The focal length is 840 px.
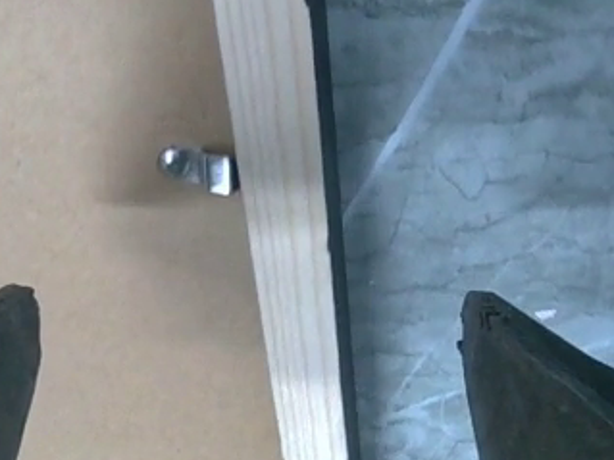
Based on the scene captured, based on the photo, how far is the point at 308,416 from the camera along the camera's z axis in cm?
18.9

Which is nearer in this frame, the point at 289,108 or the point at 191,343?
the point at 289,108

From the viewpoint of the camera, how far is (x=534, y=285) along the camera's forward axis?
0.589 ft

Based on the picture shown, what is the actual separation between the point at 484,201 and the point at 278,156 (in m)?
0.04

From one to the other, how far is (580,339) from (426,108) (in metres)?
0.07

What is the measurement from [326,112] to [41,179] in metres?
0.06

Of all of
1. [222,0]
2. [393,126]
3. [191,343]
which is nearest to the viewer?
[222,0]

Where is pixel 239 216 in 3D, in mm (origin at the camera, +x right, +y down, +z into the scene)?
(-14, -3, 173)

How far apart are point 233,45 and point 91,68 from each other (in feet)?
0.11

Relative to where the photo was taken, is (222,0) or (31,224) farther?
(31,224)

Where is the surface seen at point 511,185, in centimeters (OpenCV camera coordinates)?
(4.0, -0.9, 16.6)

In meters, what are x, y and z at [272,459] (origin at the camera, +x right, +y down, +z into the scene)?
(-0.009, 0.058, 0.215)

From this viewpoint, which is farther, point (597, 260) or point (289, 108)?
point (597, 260)

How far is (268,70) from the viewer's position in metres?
0.14

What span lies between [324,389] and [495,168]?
0.06 m

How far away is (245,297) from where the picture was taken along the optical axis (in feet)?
0.61

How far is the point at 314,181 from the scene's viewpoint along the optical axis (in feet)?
0.51

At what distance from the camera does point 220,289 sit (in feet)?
0.60

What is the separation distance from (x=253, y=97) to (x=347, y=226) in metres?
0.04

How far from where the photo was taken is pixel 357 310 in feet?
0.62

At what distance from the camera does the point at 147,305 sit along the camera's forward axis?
0.619 feet

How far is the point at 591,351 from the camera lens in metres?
0.19

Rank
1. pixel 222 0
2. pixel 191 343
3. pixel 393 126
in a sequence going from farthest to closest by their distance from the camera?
1. pixel 191 343
2. pixel 393 126
3. pixel 222 0
